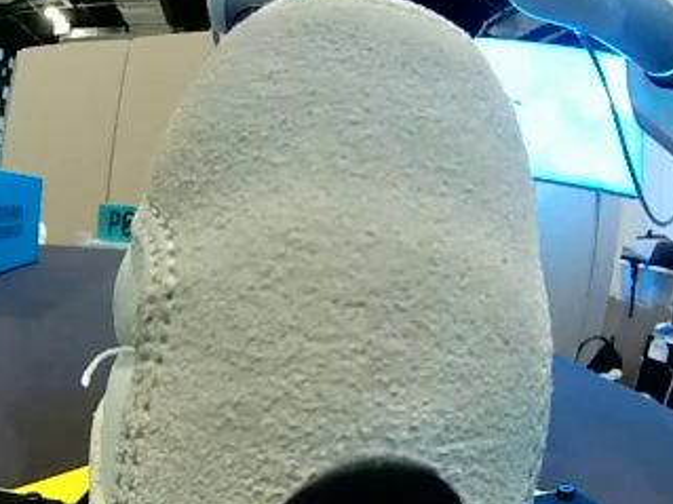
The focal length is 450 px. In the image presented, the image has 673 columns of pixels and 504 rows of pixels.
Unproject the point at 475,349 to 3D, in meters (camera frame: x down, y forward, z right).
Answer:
(0.014, 0.062, 0.021)

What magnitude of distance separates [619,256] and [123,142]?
316.7cm

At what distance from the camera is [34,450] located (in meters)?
0.134

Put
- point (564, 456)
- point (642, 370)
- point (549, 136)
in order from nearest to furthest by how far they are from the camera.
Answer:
point (564, 456)
point (549, 136)
point (642, 370)

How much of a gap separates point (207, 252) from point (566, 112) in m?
2.010

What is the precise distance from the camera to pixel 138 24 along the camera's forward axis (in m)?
5.182

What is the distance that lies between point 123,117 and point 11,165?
778mm

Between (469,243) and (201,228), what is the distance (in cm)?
3.9

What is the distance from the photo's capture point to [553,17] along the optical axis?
410 mm

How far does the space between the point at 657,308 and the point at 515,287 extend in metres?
3.046

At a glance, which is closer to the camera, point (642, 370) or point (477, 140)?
point (477, 140)

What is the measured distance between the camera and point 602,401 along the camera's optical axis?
0.940 feet

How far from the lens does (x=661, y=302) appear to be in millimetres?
2287

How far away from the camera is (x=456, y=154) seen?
0.219 feet

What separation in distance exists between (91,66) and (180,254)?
2.744 meters

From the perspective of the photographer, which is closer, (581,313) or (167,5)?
(581,313)

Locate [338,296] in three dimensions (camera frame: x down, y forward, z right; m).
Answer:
(0.006, 0.059, 0.000)

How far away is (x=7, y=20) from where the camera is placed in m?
4.542

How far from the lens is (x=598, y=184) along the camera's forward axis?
1642 mm

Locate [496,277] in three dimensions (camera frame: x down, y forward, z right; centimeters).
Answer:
(0.3, 6.6, 2.5)

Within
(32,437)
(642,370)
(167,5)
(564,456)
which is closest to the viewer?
(32,437)

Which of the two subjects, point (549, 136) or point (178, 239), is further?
point (549, 136)

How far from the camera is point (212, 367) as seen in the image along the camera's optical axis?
57 millimetres
